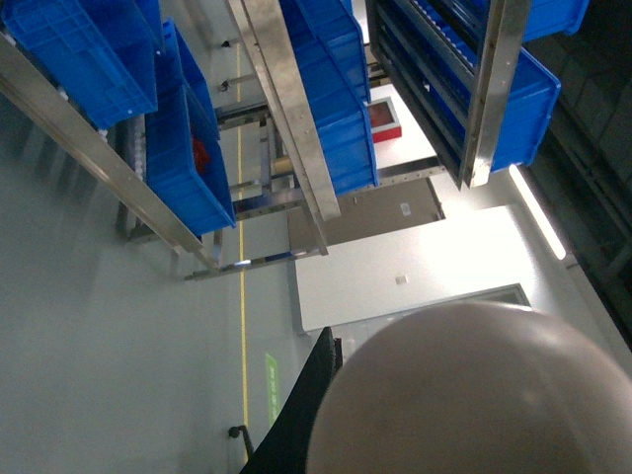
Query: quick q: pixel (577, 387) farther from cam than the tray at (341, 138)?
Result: nope
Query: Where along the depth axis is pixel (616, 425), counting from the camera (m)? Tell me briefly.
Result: The photo places pixel (616, 425) at a depth of 0.063 meters.
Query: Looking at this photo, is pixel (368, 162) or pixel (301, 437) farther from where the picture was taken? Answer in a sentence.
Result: Ranking pixel (368, 162) and pixel (301, 437) by depth, the farther comes out as pixel (368, 162).
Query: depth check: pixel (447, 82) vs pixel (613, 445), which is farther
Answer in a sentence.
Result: Comparing pixel (447, 82) with pixel (613, 445), the object at greater depth is pixel (447, 82).
